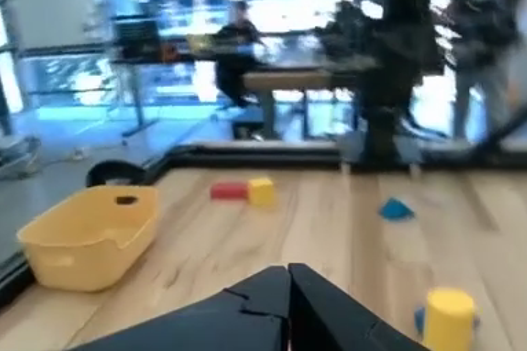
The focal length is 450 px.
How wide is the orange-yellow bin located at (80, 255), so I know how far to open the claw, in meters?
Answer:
0.160 m wide.
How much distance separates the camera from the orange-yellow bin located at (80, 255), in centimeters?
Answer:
Approximately 42.1 cm.
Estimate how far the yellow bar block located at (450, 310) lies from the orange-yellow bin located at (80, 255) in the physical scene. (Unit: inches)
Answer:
They're about 12.5 in apart.
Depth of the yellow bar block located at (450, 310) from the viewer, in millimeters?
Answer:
289 mm from the camera.
